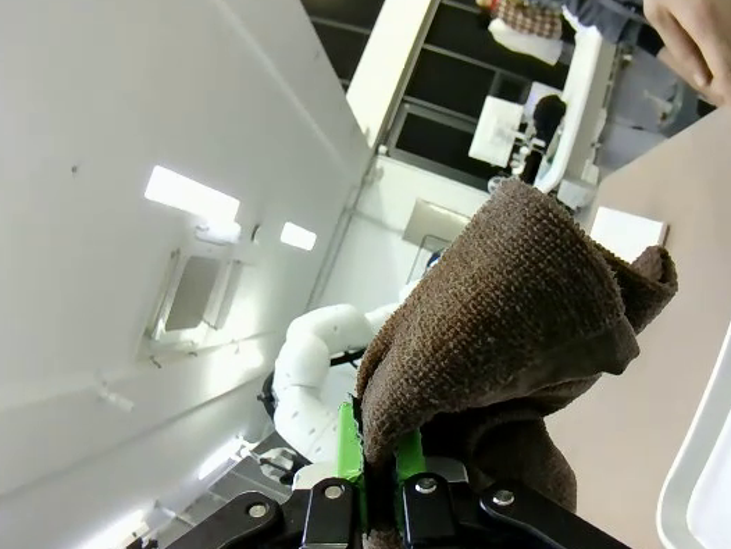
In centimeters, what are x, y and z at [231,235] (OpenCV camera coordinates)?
(-93.4, -27.2, 346.3)

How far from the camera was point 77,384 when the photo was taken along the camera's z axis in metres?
2.317

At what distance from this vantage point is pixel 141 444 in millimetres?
3142

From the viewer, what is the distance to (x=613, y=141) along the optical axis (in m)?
3.096

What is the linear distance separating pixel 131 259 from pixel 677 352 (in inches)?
100.24

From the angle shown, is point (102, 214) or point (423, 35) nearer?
point (102, 214)

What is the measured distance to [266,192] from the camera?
3.752 m

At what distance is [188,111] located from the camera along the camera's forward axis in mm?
2477

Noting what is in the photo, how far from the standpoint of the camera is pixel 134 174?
2266 mm

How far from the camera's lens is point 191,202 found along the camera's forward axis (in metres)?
2.858

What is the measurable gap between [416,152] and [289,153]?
8.341ft

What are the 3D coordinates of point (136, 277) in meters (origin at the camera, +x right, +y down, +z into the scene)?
(-1.241, 0.014, 2.580)

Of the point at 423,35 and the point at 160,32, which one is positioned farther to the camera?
the point at 423,35

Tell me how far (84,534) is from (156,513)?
959mm

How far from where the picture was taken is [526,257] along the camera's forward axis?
106mm

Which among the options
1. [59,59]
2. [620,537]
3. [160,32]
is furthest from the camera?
[160,32]

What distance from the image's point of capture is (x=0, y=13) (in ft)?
3.907

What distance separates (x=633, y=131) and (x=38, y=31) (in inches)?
121.18

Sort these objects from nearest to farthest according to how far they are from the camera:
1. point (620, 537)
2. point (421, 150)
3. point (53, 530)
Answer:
1. point (620, 537)
2. point (53, 530)
3. point (421, 150)

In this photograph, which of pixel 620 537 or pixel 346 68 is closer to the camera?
pixel 620 537

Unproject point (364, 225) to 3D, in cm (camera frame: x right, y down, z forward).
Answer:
(-0.8, -58.0, 606.0)

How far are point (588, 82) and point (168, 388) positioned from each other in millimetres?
3144

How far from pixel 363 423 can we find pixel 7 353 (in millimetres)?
2269
